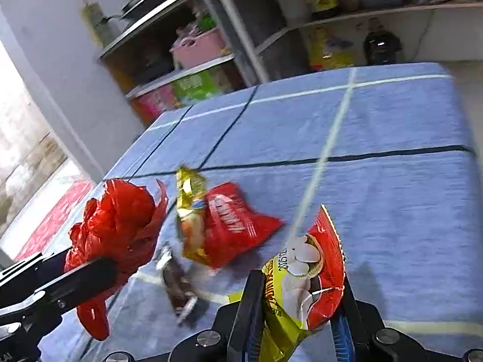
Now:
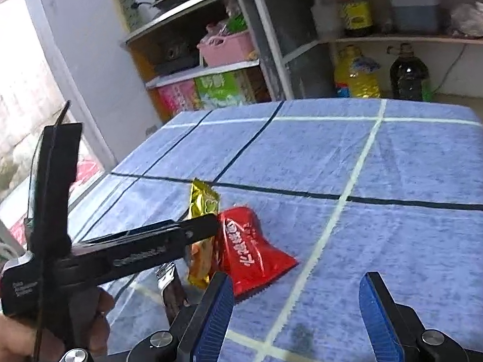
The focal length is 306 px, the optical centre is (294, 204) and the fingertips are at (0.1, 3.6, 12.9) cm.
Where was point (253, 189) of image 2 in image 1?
[238, 167]
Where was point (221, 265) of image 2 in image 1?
[213, 237]
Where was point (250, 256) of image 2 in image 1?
[239, 224]
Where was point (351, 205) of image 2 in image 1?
[330, 165]
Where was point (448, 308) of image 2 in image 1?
[436, 243]
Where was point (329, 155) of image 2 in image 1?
[306, 125]
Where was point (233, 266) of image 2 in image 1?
[223, 235]
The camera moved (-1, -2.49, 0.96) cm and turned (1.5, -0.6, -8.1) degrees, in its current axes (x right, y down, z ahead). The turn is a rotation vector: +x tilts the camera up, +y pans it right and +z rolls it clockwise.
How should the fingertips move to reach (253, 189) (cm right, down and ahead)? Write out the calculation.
Match in image 1: (238, 167)
Lens distortion: too large to triangulate
Depth by eye ≈ 33.0 cm
Right of the camera = (x − centre x) × depth / focal length = (253 − 294) × 33.0 / 306 = -4.4 cm
Down from the camera = (y − centre y) × depth / focal length = (189 − 204) × 33.0 / 306 = -1.6 cm
From the fingertips = (right, down, depth) − fingertips = (-4.4, -1.6, 33.0) − (0.1, 3.6, 12.9) = (-4.5, -5.2, 20.1) cm
If I closed now, would that point be between the fingertips? no
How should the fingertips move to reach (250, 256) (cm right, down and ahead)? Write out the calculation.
Match in image 1: (239, 224)
Lens distortion: small
With the camera's turn undone = (239, 224) rotated by (-1.5, 0.6, 8.1) degrees = (239, 224)
Shift in y = 224 − 256 = -32 px
Pixels from centre = 224 − 204 = 20 px
Depth = (focal length × move down − pixels from centre × move ahead) / shift = (306 × (-2.49) − 20 × 0.96) / (-32) = (-761.94 − 19.2) / (-32) = -781.14 / (-32) = 24.4 cm
Right of the camera = (x − centre x) × depth / focal length = (250 − 294) × 24.4 / 306 = -3.5 cm
Down from the camera = (y − centre y) × depth / focal length = (256 − 204) × 24.4 / 306 = 4.1 cm
From the fingertips = (right, down, depth) − fingertips = (-3.5, 4.1, 24.4) − (0.1, 3.6, 12.9) = (-3.6, 0.5, 11.5) cm
If I closed now, would that point be between the fingertips? no
